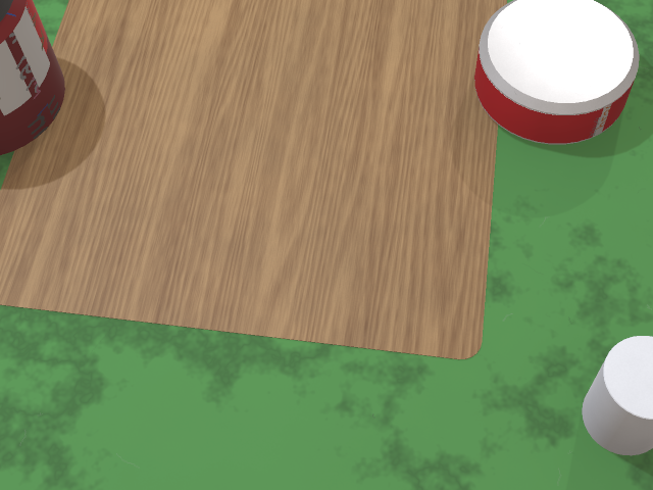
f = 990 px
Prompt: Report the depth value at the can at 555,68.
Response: 52.2 centimetres

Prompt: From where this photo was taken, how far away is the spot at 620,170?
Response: 53.1 centimetres

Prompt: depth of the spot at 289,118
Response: 55.5 centimetres

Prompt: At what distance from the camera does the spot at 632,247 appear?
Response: 50.8 centimetres

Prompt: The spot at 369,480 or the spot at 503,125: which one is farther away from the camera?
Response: the spot at 503,125

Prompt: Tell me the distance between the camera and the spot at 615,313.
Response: 49.0 centimetres

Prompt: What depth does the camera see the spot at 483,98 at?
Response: 54.4 centimetres

